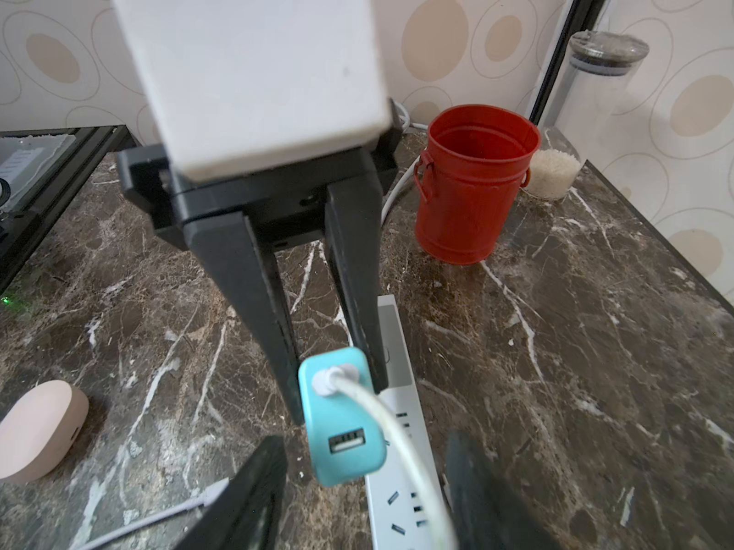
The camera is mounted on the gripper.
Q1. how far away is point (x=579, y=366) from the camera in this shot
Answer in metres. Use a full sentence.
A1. In camera coordinates, point (x=579, y=366) has a depth of 0.261 metres.

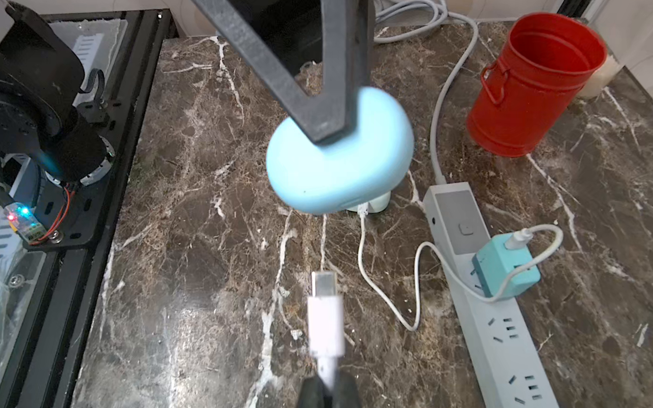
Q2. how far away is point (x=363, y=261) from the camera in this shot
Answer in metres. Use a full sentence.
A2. In camera coordinates, point (x=363, y=261) has a depth of 0.328 metres.

